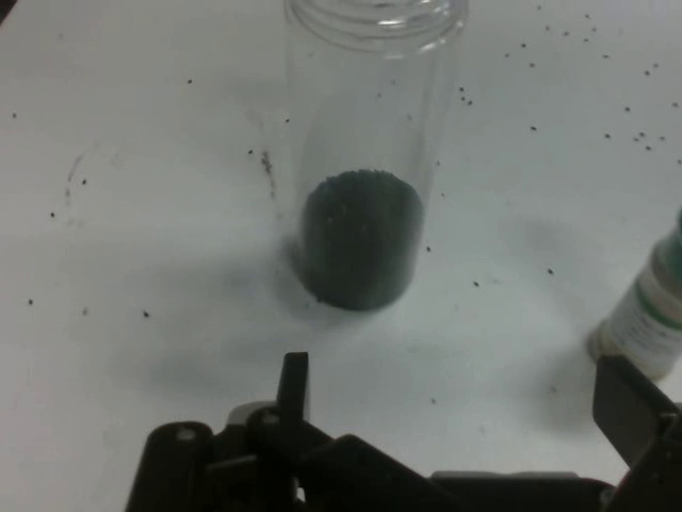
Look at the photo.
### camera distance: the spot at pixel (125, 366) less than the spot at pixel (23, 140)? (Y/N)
Y

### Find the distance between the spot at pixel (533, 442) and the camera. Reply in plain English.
Looks like 30.1 centimetres.

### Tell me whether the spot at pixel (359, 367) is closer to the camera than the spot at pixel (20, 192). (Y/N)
Y

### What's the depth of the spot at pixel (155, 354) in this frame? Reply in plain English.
Close to 32.2 centimetres.

